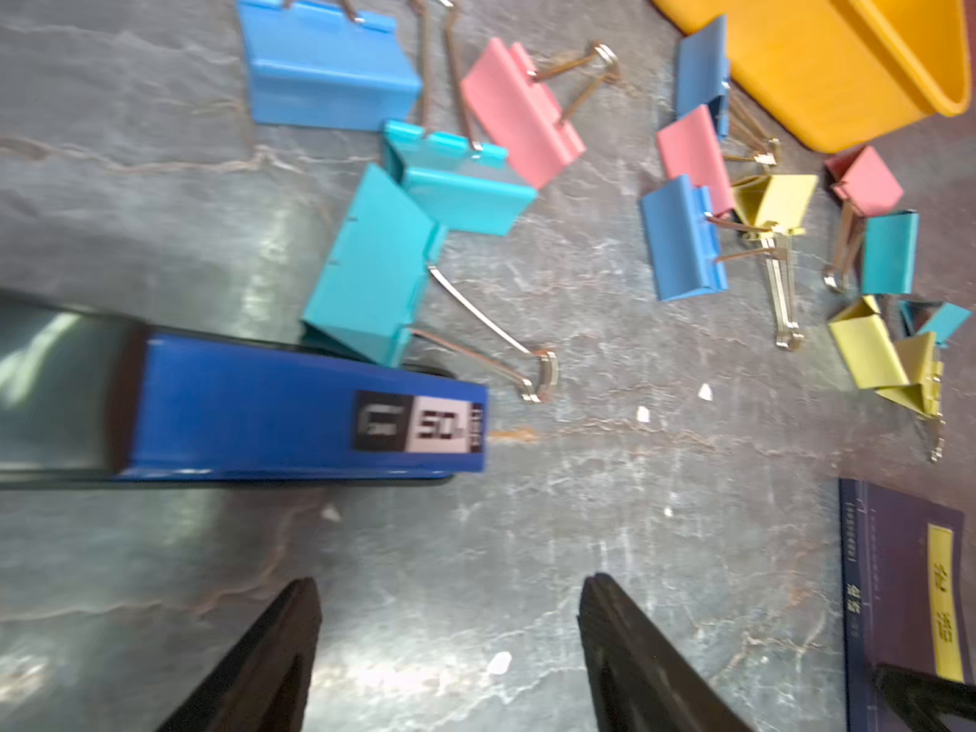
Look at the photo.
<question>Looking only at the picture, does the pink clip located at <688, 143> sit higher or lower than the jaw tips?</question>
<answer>higher</answer>
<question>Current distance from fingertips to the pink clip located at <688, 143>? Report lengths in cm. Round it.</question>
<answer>around 23 cm</answer>
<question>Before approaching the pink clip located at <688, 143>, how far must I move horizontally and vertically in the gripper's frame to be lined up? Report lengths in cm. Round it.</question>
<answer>right: 12 cm, up: 9 cm</answer>
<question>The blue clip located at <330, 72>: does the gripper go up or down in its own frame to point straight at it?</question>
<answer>up</answer>
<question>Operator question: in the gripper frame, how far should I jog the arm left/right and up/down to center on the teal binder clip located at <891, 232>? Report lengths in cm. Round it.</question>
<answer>right: 31 cm, up: 4 cm</answer>
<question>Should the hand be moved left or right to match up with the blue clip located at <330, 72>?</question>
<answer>left</answer>
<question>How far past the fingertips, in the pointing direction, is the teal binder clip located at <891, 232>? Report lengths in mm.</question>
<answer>around 228 mm</answer>
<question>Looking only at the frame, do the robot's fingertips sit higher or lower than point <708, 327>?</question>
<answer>lower</answer>
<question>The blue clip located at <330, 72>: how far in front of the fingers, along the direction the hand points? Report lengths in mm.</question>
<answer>around 87 mm</answer>
